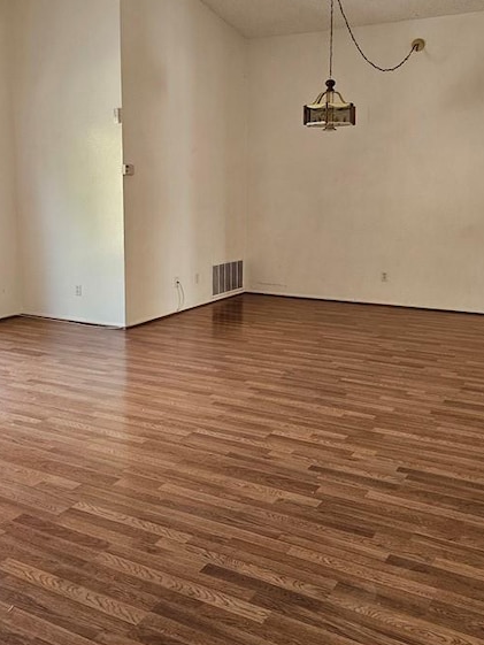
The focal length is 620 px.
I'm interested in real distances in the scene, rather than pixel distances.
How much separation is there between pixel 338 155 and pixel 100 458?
5192 mm

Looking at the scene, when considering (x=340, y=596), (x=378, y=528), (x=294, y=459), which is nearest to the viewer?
(x=340, y=596)

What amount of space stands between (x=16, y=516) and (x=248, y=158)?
19.7ft

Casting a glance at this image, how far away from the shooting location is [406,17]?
21.5 ft

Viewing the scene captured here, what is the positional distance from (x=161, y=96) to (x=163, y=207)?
3.69 feet

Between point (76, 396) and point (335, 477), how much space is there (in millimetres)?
1877

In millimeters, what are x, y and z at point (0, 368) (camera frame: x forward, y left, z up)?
(4714, 1823, -340)

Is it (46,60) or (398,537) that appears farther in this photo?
(46,60)

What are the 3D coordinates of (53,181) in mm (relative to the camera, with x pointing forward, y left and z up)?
(6090, 1890, 1418)

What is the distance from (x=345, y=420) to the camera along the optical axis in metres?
3.71

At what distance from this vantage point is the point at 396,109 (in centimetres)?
686

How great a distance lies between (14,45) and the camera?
6.00 m

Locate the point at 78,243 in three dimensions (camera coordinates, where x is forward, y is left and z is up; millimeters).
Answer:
(6059, 1611, 786)

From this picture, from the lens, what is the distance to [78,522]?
8.52ft

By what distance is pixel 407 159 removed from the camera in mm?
6918

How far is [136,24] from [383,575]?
16.8ft

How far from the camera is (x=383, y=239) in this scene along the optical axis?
23.7 feet

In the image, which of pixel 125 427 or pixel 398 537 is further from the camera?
pixel 125 427

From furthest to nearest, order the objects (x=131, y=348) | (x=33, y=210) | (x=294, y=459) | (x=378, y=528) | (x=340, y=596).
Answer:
(x=33, y=210) > (x=131, y=348) > (x=294, y=459) > (x=378, y=528) > (x=340, y=596)

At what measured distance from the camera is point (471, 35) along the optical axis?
638 centimetres

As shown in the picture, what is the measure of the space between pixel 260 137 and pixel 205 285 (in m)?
2.06

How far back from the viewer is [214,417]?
12.2 feet
